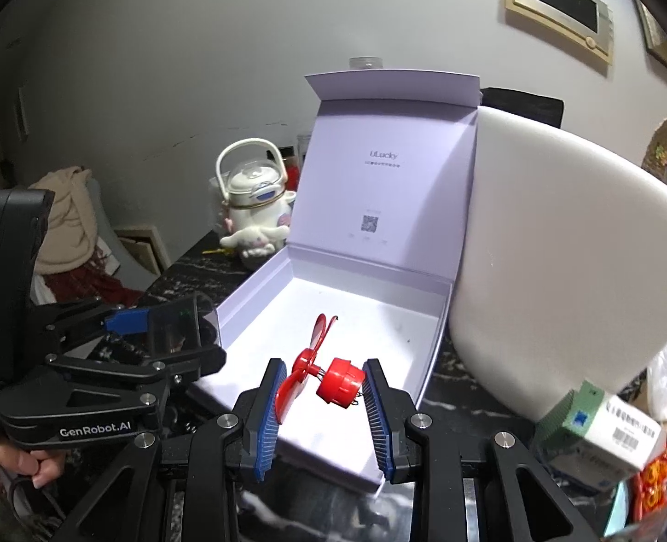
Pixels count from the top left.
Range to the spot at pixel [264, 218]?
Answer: 36.0 cm
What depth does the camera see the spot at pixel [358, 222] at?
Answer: 34.0 cm
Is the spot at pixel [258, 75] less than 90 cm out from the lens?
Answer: yes
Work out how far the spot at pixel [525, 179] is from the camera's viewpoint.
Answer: 16.6 cm
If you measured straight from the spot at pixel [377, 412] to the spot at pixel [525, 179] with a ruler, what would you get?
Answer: 18.9 cm
